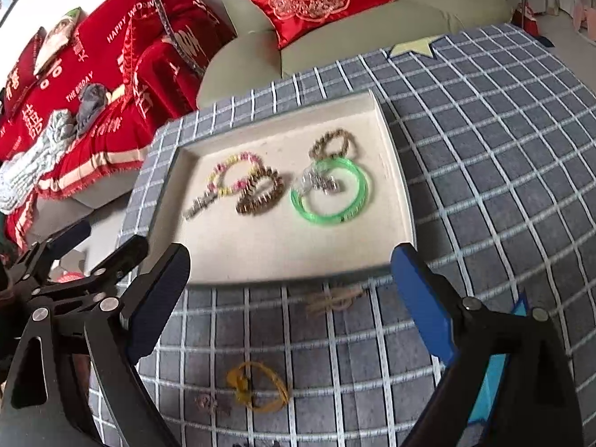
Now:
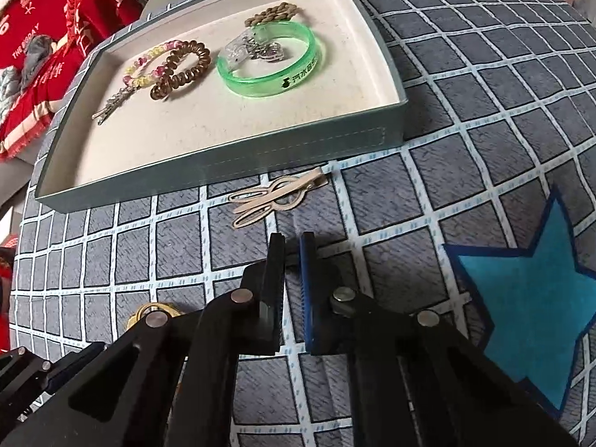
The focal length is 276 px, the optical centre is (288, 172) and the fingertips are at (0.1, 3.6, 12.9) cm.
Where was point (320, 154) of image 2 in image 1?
[363, 275]
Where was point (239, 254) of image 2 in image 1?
[309, 334]
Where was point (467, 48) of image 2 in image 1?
[479, 177]
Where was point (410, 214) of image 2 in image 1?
[413, 315]
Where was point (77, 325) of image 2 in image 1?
[176, 372]
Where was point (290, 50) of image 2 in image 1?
[344, 183]
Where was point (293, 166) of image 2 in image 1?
[345, 281]
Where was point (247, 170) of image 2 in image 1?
[315, 282]
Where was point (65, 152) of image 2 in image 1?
[159, 240]
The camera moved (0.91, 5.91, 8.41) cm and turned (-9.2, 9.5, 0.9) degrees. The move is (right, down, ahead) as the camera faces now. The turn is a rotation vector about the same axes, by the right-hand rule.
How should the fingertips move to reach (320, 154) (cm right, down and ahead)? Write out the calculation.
Same point in image 1: (363, 275)
Lens distortion: too large to triangulate
Depth ≈ 14.0 cm
Right of the camera = (x − centre x) × depth ÷ focal length = (320 − 288) × 14.0 ÷ 276 = 1.6 cm
Down from the camera = (y − centre y) × depth ÷ focal length = (154 − 172) × 14.0 ÷ 276 = -0.9 cm
From the fingertips = (right, down, depth) − fingertips = (1.6, -0.9, 14.0) − (0.1, 3.6, 12.9) = (1.5, -4.5, 1.1) cm
If I closed now, would that point be between the fingertips? no
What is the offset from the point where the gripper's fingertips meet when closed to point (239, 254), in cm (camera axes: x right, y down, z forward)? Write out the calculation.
Same point in image 1: (309, 334)
Lens distortion: too large to triangulate
Depth ≈ 13.6 cm
Right of the camera ≈ -2.5 cm
Down from the camera ≈ 4.2 cm
From the fingertips = (right, down, depth) − fingertips = (-2.5, 4.2, 13.6) − (0.1, 3.6, 12.9) = (-2.6, 0.6, 0.7) cm
If I closed now, would that point be between the fingertips? maybe
